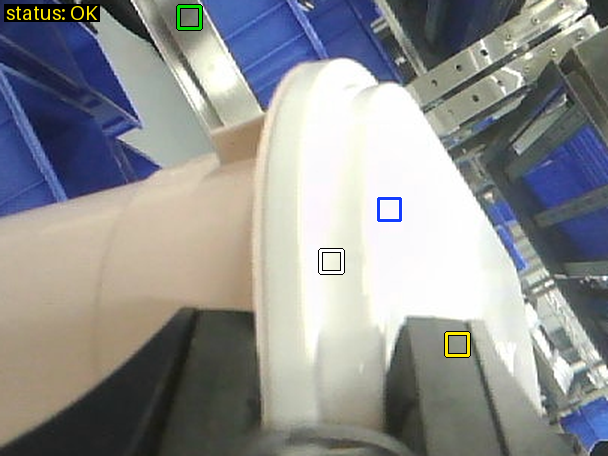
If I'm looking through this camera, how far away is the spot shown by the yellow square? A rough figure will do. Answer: 105 millimeters
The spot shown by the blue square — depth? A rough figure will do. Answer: 132 millimeters
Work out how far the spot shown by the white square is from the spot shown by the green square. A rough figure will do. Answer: 1085 millimeters
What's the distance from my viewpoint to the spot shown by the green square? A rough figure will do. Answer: 1128 millimeters
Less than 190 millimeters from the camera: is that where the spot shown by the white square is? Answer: yes
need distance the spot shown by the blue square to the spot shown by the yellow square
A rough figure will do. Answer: 34 millimeters
